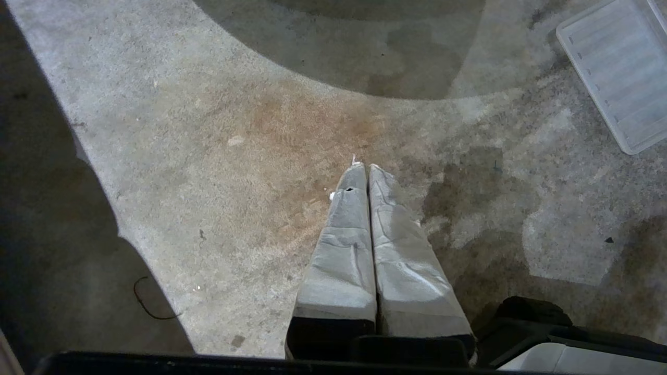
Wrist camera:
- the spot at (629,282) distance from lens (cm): 59.2
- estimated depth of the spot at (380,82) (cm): 59.4
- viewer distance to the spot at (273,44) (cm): 59.1
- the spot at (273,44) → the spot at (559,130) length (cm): 53.4
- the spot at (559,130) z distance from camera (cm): 60.0
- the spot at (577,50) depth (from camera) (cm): 60.6
